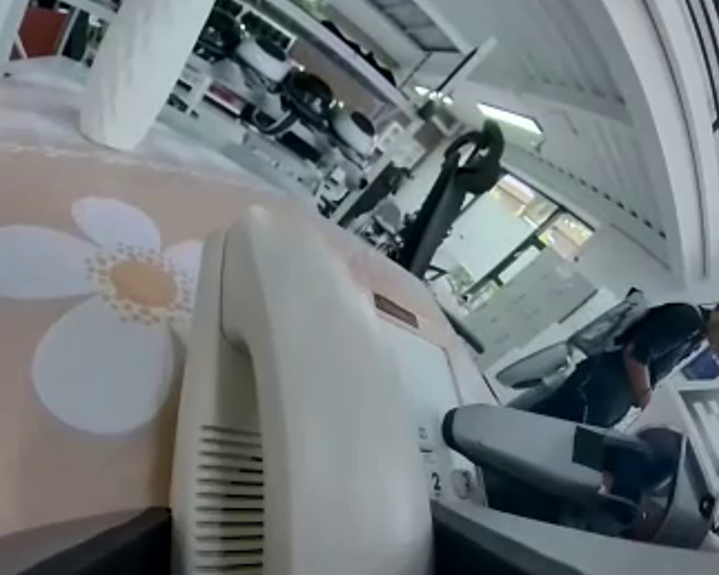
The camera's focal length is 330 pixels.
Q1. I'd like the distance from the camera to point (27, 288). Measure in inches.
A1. 4.2 inches.

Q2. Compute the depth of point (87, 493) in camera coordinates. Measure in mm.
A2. Close to 75 millimetres.

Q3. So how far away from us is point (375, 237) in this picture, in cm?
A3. I'd estimate 538.1 centimetres.

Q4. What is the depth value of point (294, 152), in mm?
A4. Around 2357 millimetres.

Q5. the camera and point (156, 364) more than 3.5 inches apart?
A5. yes

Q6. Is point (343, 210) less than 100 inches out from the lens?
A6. yes

